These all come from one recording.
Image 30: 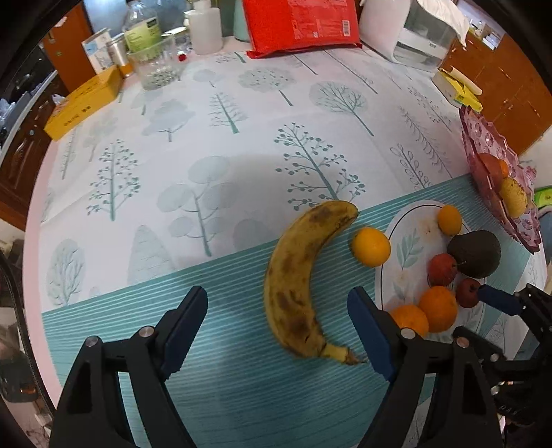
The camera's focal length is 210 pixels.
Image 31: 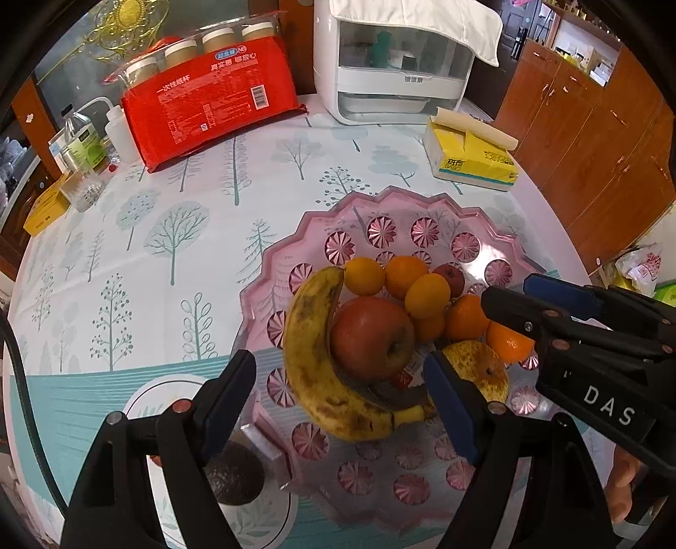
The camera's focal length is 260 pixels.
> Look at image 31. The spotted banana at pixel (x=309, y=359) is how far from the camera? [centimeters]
Somewhere near 16.1 centimetres.
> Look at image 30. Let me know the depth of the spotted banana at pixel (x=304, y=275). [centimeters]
Depth: 14.6 centimetres.
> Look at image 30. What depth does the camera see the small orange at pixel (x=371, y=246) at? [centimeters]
Roughly 15.5 centimetres from the viewpoint.
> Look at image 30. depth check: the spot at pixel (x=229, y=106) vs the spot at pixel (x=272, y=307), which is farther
It would be the spot at pixel (x=229, y=106).
